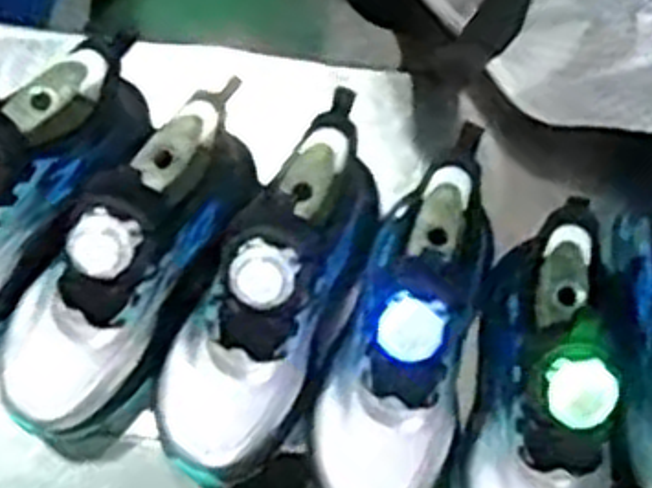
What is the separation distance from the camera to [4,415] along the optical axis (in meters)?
0.688

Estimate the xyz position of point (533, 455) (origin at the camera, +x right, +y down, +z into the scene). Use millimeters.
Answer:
(103, 105, 613)

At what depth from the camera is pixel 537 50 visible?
634 mm

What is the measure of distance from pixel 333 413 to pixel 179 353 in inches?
3.41

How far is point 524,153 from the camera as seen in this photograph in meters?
0.749

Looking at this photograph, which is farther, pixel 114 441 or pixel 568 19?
pixel 114 441

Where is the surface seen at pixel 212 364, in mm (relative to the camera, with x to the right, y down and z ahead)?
(-59, 62, 654)

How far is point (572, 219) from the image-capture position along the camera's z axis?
2.080 ft

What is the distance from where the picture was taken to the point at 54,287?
66.6cm

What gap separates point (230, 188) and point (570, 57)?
0.635 feet

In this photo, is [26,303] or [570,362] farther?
[26,303]

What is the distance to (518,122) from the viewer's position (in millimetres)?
764

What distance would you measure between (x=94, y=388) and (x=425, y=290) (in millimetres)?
184

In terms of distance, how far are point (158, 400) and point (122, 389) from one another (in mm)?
22

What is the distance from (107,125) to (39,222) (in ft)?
0.207

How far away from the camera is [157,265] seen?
2.114 feet

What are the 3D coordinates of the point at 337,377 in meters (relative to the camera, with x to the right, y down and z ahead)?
(0.006, 0.069, 0.649)

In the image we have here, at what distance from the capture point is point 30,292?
26.68 inches

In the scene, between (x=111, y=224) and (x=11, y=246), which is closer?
(x=111, y=224)

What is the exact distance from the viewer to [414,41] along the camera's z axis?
42.85 inches

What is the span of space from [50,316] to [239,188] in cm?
12.0
